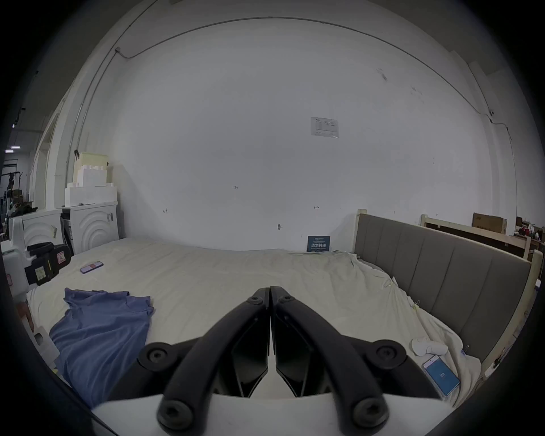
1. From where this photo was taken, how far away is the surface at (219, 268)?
81.7 centimeters
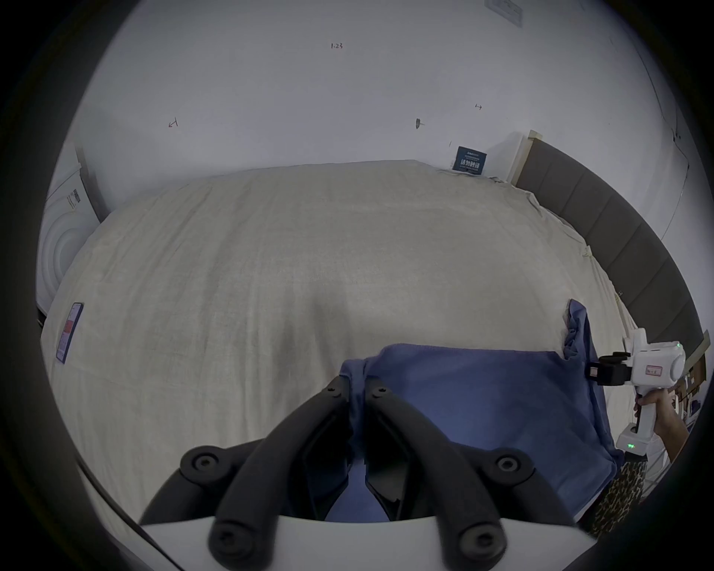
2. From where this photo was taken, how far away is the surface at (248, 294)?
28.0 centimeters
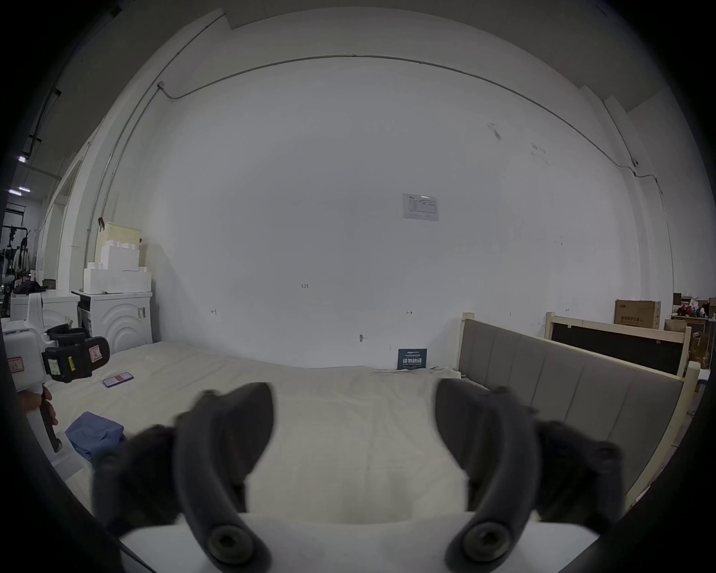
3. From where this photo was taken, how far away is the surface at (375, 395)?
82.2 centimeters
